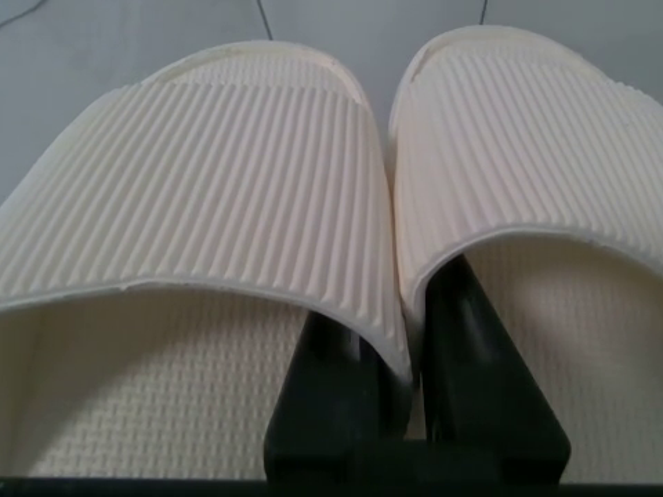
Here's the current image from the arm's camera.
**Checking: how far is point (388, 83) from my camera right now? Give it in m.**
0.479 meters

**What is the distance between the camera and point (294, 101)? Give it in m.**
0.130 meters

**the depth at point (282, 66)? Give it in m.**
0.166 meters

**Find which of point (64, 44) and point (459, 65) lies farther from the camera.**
point (64, 44)

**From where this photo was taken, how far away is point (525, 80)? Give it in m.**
0.126 meters

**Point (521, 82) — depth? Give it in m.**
0.125 meters

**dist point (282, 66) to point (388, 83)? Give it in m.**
0.342 meters

